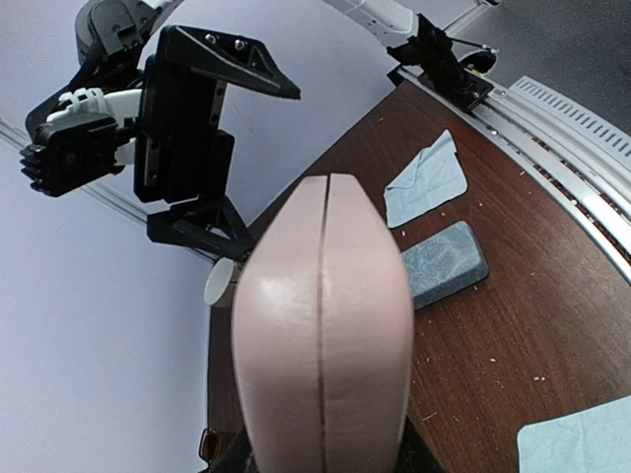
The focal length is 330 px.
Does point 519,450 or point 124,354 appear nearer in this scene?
point 519,450

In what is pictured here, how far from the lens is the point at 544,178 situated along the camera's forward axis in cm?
33.2

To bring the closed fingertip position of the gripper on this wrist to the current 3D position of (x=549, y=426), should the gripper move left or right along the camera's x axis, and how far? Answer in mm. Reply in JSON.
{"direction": "right", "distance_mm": 197}

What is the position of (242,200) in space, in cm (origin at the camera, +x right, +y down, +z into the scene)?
(-22.3, -12.5, 87.9)

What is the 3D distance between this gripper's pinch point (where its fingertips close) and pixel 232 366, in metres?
0.577

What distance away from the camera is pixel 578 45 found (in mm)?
351

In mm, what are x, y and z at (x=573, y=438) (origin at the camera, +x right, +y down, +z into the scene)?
(213, 164, 196)

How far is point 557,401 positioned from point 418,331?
0.590ft

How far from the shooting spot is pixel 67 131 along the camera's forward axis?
0.120 meters

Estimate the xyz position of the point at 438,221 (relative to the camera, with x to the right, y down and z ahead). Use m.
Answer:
(0.152, -0.034, 0.425)

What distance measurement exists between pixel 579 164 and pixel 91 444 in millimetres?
833

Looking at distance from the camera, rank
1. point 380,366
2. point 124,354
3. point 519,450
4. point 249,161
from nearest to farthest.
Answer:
point 380,366 → point 519,450 → point 124,354 → point 249,161

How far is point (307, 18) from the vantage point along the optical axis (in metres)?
0.596

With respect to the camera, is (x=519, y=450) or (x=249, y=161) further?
(x=249, y=161)

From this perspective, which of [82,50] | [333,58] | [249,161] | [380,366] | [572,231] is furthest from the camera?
[249,161]

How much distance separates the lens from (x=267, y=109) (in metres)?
0.725

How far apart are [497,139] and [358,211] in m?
0.435

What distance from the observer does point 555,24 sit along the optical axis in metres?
0.399

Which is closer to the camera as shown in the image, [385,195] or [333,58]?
[385,195]

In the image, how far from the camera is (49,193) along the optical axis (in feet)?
0.407

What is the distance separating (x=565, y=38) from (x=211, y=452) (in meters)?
0.947

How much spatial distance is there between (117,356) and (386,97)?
0.795 metres

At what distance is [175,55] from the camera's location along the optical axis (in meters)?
0.144

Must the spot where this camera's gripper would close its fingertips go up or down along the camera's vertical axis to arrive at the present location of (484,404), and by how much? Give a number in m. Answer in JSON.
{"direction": "down", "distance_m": 0.101}

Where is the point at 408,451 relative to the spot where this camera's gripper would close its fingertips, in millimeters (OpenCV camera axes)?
(18, -6, -29)

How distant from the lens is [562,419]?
0.211 meters

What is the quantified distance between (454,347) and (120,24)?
0.437 metres
